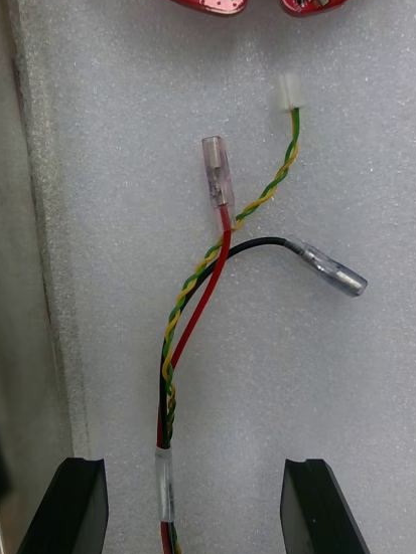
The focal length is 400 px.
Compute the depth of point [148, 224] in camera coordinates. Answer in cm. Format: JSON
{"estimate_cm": 10.8}

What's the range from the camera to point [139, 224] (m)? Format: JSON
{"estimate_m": 0.108}

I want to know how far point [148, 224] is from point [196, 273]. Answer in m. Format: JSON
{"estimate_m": 0.019}

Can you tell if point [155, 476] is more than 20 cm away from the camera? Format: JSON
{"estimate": false}

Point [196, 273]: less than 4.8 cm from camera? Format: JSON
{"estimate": false}

